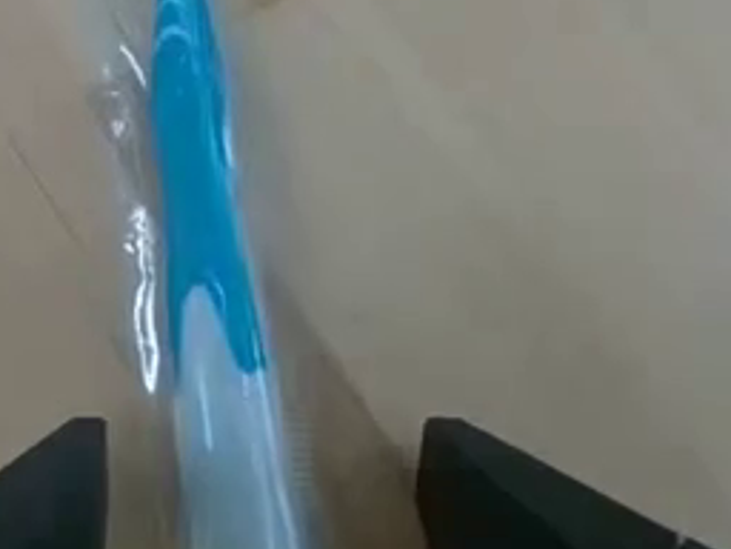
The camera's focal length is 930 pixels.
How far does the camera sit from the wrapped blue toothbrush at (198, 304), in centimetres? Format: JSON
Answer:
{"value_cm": 11.6}
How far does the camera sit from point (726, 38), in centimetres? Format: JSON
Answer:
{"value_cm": 14.3}
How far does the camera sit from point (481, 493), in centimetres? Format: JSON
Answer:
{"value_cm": 9.3}
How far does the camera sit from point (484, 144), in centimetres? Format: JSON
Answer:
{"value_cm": 13.3}
